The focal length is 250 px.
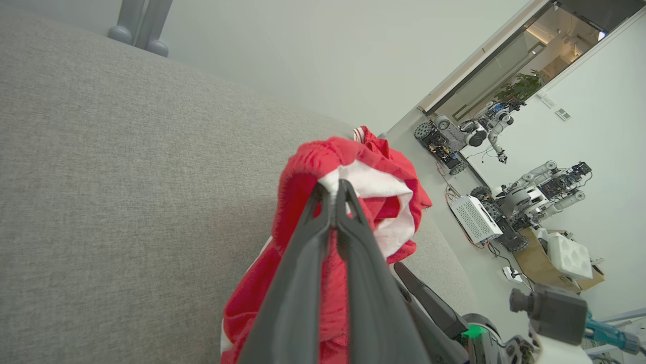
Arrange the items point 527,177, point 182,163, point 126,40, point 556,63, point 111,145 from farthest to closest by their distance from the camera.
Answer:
1. point 556,63
2. point 527,177
3. point 126,40
4. point 182,163
5. point 111,145

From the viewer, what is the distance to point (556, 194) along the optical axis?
7.841 feet

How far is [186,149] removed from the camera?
0.227 metres

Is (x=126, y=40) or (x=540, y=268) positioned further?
(x=540, y=268)

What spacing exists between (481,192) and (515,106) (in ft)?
4.026

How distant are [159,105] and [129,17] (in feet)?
1.352

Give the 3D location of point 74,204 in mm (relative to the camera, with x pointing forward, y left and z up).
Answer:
(147, 155, -19)

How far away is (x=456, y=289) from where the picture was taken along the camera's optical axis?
0.430 metres

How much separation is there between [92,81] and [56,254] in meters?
0.162

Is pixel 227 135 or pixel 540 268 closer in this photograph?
pixel 227 135

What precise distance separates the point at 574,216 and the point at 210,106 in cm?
457.1

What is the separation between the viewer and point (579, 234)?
3.079 meters

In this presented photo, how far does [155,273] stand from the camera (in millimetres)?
154

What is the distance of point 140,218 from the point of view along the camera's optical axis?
0.167 metres

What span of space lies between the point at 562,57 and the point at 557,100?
64.8cm

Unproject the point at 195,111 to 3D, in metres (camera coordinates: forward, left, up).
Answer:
(0.268, 0.139, 0.068)

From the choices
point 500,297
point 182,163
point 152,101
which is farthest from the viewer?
point 500,297

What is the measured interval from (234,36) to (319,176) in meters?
0.633

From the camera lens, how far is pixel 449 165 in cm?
289.5

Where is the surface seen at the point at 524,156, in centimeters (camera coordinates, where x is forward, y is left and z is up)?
(363.6, -306.3, 25.6)

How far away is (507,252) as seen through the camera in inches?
92.46

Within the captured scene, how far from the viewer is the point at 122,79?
23.4 centimetres

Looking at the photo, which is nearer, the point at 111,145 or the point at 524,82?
the point at 111,145
